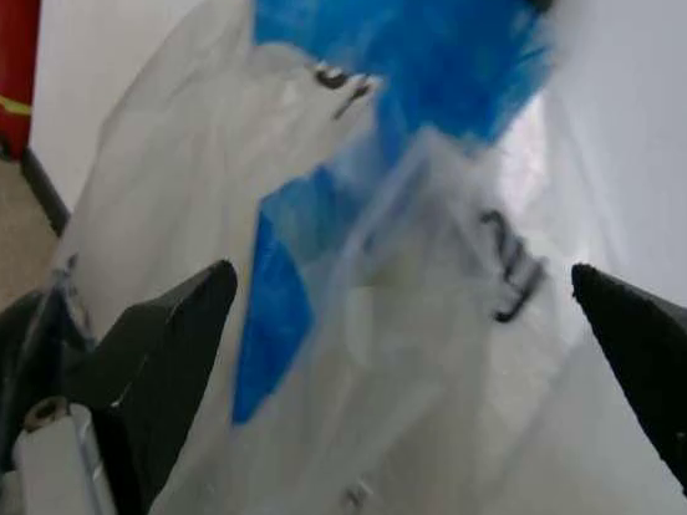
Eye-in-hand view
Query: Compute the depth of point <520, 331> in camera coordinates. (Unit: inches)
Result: Maybe 11.6 inches.
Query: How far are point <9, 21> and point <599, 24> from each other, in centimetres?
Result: That's roughly 98.7 centimetres.
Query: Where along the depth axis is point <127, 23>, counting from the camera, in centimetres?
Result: The depth is 60.8 centimetres.
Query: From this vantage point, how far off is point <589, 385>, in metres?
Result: It's 0.305 metres away.
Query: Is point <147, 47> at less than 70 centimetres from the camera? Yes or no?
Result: Yes
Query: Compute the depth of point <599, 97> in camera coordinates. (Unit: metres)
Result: Estimated at 0.289 metres.
